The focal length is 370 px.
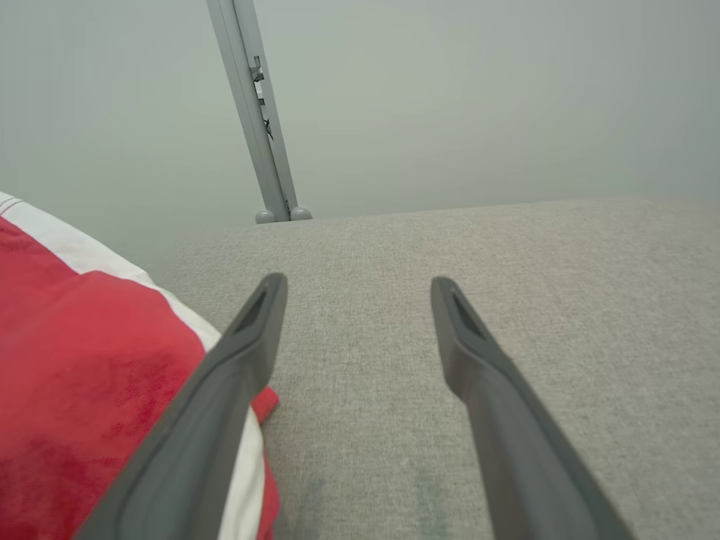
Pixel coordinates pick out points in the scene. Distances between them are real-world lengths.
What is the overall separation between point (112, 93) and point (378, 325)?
0.637 metres

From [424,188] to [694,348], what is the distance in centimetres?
49.2

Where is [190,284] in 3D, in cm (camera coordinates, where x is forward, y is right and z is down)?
(29.7, -13.9, 1.2)

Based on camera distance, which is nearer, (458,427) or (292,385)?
(458,427)

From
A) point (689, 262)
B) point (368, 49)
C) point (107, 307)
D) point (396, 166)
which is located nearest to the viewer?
point (107, 307)

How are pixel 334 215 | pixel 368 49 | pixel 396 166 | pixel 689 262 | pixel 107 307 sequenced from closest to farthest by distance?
pixel 107 307 < pixel 689 262 < pixel 368 49 < pixel 396 166 < pixel 334 215

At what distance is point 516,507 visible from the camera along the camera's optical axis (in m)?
0.058

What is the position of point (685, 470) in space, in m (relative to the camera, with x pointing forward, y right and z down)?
(0.148, 0.138, 0.085)

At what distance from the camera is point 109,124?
0.615 m

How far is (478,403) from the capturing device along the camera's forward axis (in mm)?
76

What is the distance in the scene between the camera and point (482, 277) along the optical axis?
0.865 feet

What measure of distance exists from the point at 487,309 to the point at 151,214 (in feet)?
2.310

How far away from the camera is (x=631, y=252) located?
0.895ft

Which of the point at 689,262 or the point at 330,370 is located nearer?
the point at 330,370

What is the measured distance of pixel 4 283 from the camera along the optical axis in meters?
0.190

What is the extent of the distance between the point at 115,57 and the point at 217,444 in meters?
0.705

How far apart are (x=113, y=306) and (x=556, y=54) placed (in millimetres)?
615

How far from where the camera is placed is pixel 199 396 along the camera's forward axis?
6.7 centimetres

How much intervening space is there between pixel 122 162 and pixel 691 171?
0.987 m

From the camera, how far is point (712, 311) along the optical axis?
0.703 feet

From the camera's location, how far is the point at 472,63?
1.716 ft

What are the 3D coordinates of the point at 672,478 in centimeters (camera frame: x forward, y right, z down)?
(14.6, 13.0, 8.8)

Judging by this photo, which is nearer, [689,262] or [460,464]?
[460,464]
